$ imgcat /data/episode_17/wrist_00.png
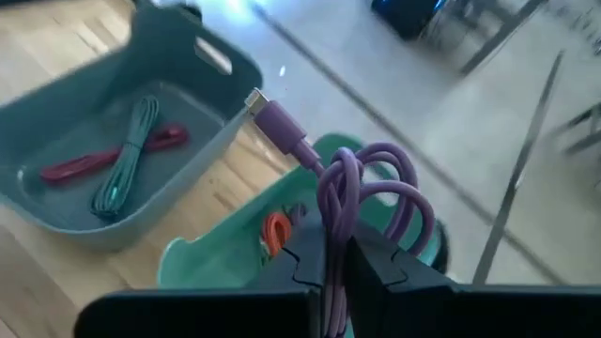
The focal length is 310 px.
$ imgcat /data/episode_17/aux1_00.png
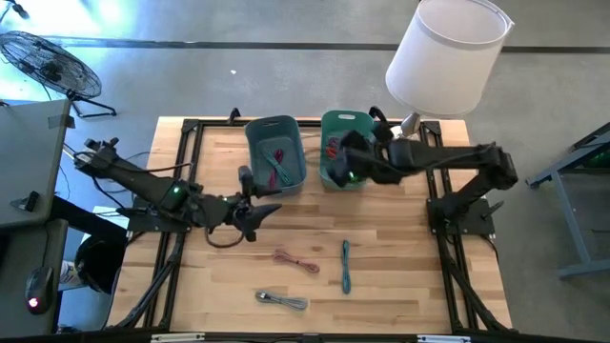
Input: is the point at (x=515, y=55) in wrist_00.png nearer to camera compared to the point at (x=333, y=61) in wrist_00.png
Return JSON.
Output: {"answer": false}
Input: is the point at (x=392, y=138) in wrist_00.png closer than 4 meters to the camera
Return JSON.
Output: {"answer": true}
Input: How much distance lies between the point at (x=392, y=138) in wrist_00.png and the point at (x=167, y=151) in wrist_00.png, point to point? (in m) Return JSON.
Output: {"answer_m": 1.67}
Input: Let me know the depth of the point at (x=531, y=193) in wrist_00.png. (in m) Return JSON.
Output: {"answer_m": 2.13}
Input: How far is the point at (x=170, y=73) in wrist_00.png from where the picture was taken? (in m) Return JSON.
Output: {"answer_m": 0.44}
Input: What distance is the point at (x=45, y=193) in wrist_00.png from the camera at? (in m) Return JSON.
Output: {"answer_m": 0.33}
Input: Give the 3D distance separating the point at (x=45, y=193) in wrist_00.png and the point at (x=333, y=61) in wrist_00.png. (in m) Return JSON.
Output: {"answer_m": 1.93}
